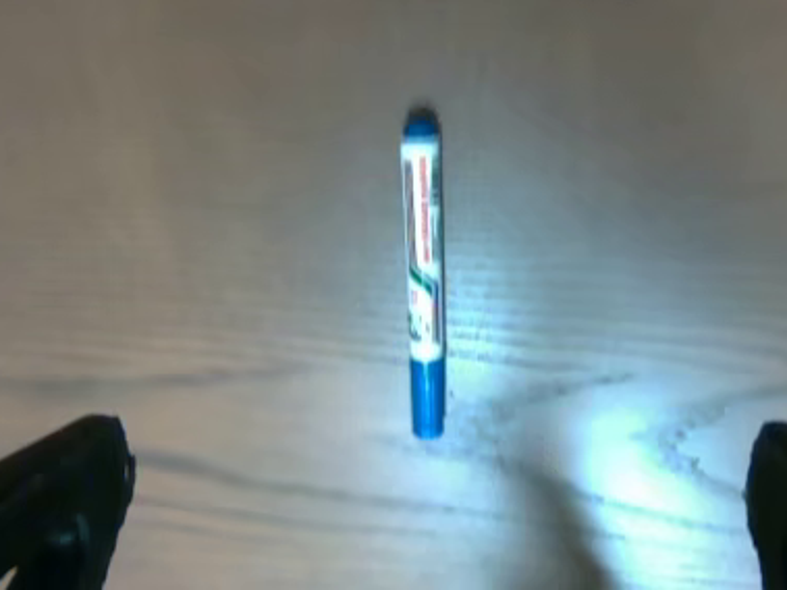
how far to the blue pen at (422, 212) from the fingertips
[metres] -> 0.186 m
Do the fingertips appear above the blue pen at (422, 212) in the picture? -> no
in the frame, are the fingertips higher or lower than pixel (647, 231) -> lower
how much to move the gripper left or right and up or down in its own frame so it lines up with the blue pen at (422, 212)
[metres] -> 0.004 m to the left; 0.049 m down
